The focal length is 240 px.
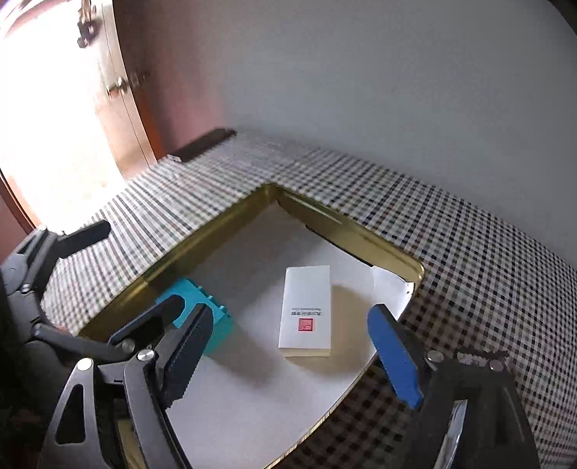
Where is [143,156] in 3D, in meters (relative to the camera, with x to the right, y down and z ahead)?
(-0.585, -0.322, 0.792)

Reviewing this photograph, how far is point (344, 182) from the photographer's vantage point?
14.07 inches

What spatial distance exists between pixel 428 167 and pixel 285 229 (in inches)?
10.52

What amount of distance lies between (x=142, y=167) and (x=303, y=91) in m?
0.835

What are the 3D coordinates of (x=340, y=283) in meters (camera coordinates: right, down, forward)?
(0.052, 0.049, 0.230)

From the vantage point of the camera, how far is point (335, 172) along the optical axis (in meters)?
0.379

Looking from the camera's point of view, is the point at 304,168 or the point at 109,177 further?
the point at 109,177

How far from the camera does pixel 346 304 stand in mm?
213

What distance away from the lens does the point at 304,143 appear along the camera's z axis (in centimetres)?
46.4

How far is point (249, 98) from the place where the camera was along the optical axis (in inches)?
18.97

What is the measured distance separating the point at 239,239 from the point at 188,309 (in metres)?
0.110

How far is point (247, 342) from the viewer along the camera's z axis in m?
0.195

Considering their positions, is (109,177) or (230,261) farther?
(109,177)

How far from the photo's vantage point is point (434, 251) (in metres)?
0.253

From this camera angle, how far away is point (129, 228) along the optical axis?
1.072 feet

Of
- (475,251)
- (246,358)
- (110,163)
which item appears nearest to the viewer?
(246,358)

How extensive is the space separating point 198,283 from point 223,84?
0.507 meters

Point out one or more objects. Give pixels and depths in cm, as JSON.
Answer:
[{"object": "white box", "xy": [305, 309], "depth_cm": 18.7}]
